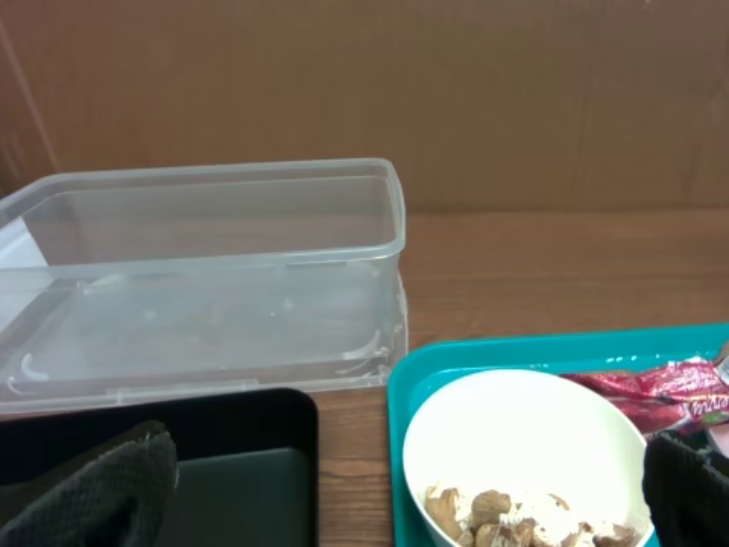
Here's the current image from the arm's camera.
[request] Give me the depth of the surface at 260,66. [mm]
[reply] Around 545 mm.
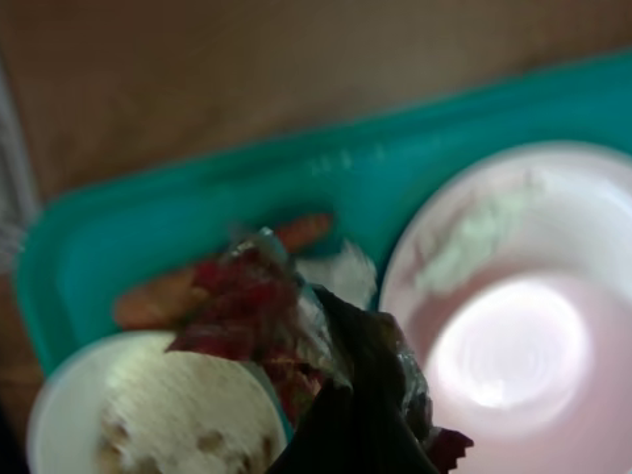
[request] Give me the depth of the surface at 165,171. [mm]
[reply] Around 228 mm.
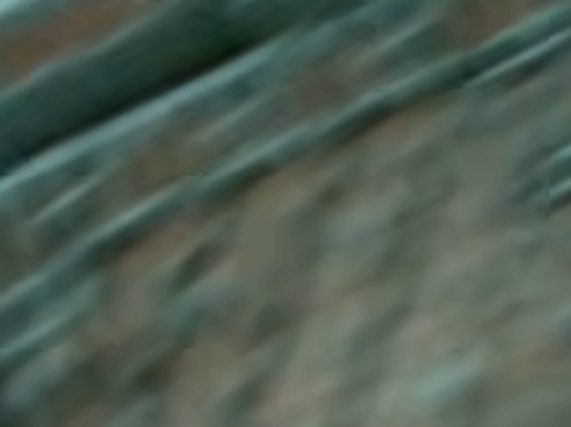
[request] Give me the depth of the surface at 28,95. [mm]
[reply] Around 336 mm.
